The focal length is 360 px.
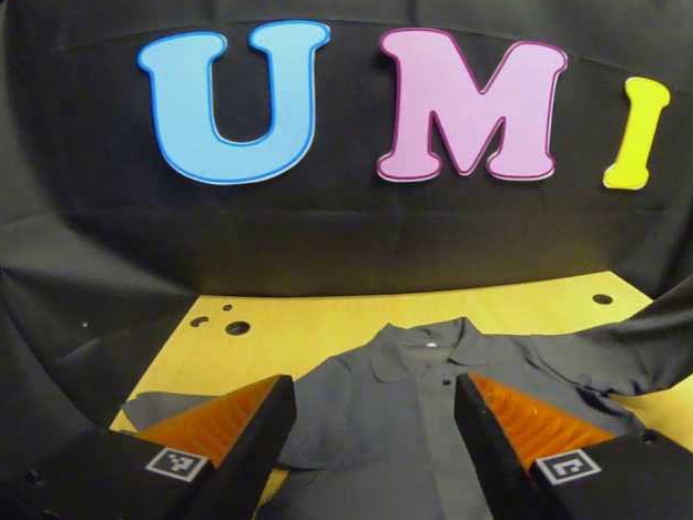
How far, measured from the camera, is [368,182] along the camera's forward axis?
617 mm

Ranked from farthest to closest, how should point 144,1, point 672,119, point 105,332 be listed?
point 105,332 → point 672,119 → point 144,1

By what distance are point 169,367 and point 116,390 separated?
0.904ft

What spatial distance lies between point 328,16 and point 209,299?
29.72 inches

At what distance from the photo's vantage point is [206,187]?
2.005 ft

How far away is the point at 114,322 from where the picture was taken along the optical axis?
2.413 feet

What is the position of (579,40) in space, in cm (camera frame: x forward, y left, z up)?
(42.4, -42.4, 44.8)

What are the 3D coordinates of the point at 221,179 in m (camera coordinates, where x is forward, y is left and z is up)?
(0.592, 0.227, 0.158)

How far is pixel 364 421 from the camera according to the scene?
48.3 cm

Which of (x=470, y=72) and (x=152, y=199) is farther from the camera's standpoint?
(x=152, y=199)

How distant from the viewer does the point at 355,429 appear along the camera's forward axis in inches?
18.48

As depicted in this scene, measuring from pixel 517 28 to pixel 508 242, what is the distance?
49.4 cm

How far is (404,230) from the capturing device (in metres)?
0.687

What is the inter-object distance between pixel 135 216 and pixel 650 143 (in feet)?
3.712

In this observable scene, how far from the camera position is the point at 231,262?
748 mm

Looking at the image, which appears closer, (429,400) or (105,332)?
(429,400)

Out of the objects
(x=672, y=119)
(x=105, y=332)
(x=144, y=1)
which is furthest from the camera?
(x=105, y=332)

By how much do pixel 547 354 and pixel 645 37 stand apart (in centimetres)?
77.5

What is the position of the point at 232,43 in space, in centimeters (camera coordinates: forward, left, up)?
(45.3, 19.7, 38.7)

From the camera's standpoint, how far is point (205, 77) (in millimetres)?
477

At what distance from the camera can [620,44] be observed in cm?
41.1

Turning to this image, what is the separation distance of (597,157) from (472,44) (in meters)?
0.368

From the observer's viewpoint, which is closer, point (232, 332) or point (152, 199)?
point (152, 199)
